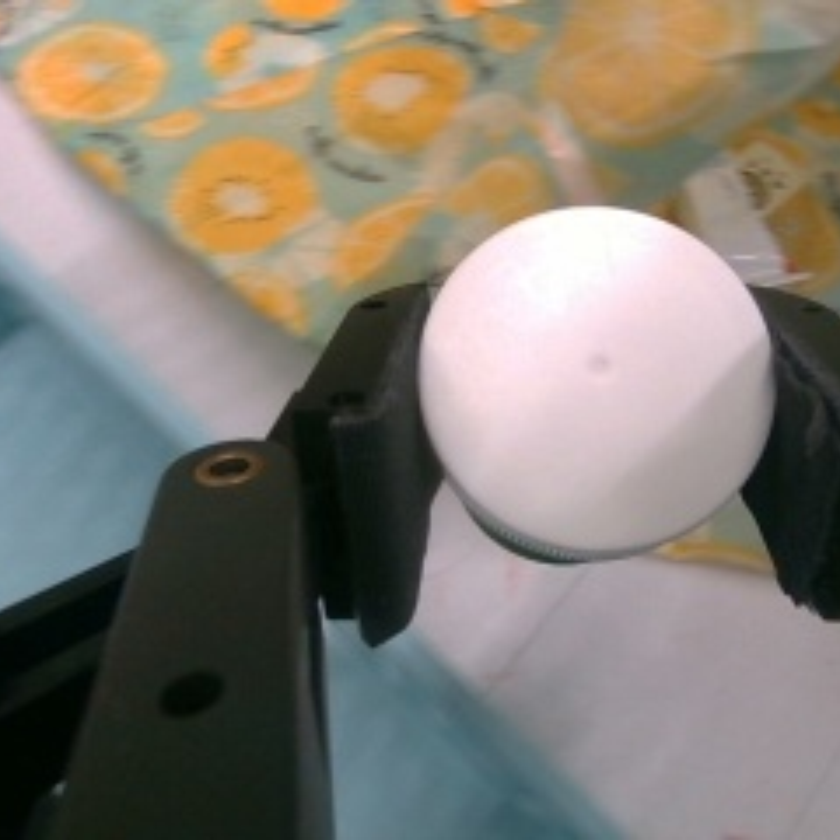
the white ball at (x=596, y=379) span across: 3.8 cm
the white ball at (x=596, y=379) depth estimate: 7.7 cm
